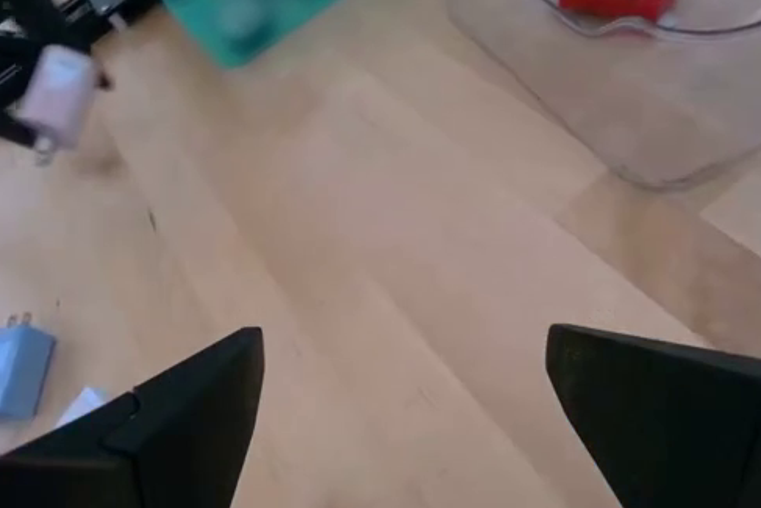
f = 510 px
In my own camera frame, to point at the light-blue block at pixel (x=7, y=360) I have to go down.
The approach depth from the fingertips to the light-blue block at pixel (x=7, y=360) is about 178 millimeters.
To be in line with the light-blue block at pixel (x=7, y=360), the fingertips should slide 234 millimeters to the left.
